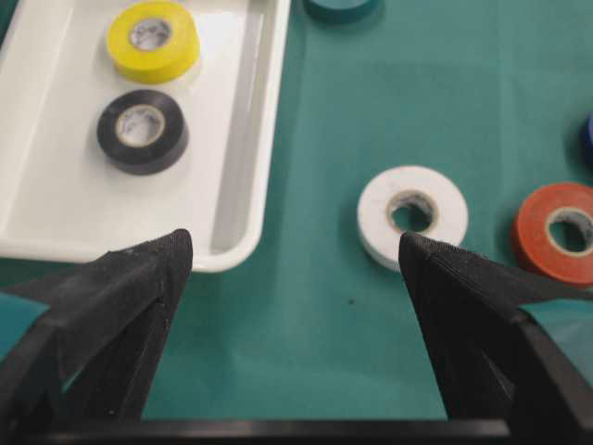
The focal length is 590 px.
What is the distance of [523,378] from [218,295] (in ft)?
1.119

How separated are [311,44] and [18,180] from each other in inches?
10.48

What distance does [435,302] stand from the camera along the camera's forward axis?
5.46 inches

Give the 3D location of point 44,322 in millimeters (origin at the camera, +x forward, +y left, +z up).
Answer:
(94, 39, -17)

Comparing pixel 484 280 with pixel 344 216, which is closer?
pixel 484 280

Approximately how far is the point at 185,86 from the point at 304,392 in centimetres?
26.6

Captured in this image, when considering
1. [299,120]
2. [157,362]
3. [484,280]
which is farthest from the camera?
[299,120]

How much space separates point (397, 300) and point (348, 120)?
0.153m

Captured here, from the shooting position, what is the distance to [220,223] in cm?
44.4

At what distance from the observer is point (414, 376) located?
1.295 feet

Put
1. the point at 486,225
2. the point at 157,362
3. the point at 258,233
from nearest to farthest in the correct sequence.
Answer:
the point at 157,362, the point at 258,233, the point at 486,225

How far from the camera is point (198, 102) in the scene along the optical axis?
1.599ft

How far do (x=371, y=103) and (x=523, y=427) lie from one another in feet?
1.343

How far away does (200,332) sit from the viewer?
1.353 ft

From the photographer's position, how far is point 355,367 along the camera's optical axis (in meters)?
0.399

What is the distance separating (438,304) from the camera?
0.137 m

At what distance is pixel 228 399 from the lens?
0.394 m

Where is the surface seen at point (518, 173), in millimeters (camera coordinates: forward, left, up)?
(449, -176, 34)

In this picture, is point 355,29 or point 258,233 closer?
point 258,233

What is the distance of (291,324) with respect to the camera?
412 mm

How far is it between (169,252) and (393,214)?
316 millimetres

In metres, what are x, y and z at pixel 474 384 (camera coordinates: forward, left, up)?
(0.127, -0.040, -0.036)

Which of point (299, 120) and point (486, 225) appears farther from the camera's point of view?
point (299, 120)
